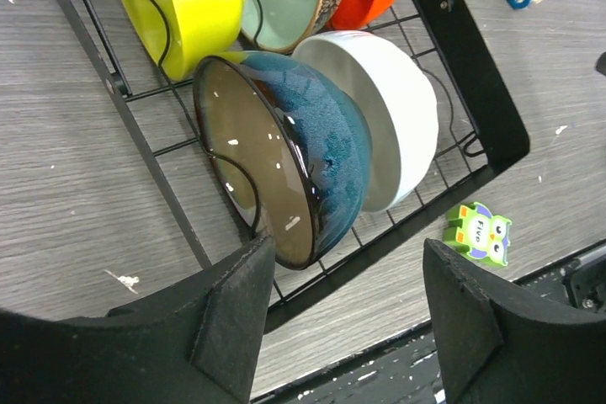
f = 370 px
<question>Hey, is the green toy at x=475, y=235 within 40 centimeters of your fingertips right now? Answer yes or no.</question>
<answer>yes</answer>
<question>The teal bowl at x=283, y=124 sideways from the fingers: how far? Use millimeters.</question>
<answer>Best guess: 26 millimeters left.</answer>
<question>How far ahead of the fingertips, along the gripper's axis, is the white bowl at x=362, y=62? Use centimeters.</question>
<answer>9.3 centimeters forward.</answer>
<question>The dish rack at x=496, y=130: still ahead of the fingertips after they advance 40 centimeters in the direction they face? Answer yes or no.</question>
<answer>no</answer>
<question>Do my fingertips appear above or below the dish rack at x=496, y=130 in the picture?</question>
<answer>In the picture, the fingertips are below the dish rack at x=496, y=130.</answer>
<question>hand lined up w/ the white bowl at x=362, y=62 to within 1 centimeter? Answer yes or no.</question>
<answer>no</answer>
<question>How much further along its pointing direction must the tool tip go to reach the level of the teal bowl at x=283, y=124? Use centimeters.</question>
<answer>Estimated 3.9 centimeters.</answer>
